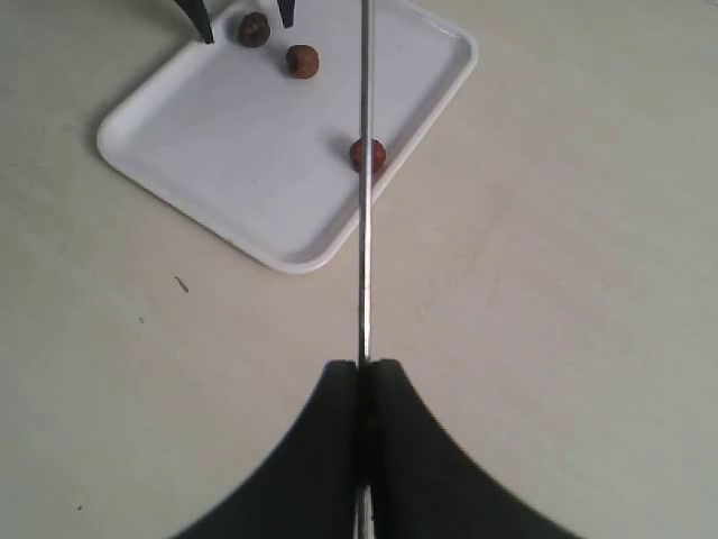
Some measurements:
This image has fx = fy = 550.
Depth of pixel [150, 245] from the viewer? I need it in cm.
37.4 cm

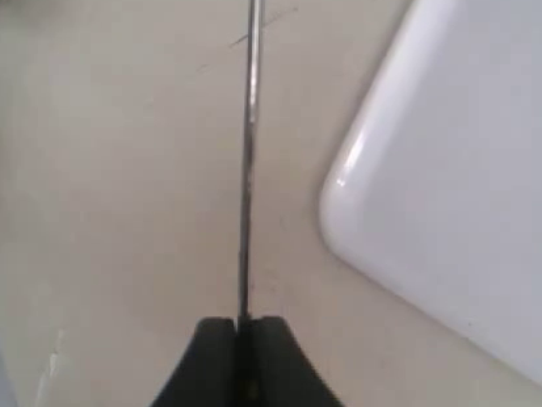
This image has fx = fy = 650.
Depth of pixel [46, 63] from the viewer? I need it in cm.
80.4 cm

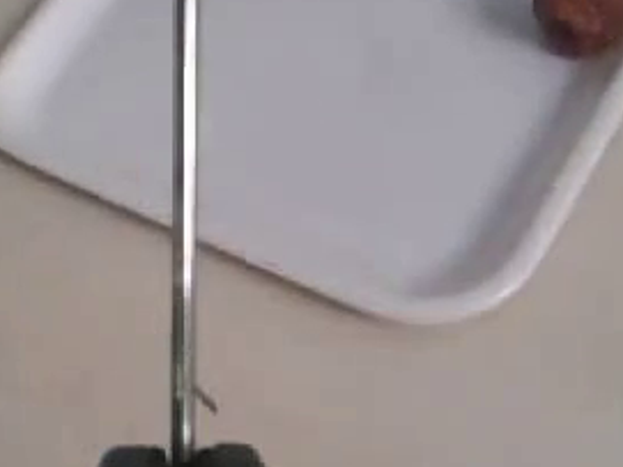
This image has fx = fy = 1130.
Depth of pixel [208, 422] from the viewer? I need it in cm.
30.7 cm

